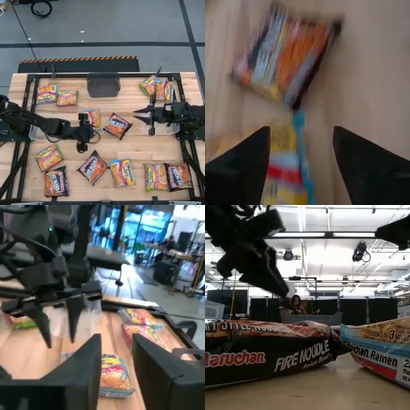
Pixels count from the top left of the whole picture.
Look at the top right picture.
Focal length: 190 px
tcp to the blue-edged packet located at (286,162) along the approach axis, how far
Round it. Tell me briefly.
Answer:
Approximately 4 centimeters.
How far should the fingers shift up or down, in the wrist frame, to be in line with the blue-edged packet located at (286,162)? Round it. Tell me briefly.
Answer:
Roughly 5 centimeters down.
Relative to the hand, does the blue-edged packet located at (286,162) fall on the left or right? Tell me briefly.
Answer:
The answer is left.
